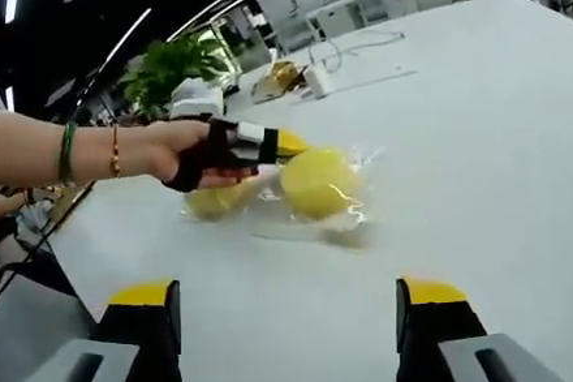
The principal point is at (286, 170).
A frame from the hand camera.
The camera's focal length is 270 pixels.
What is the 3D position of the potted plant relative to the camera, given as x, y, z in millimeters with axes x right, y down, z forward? [-372, -312, 764]
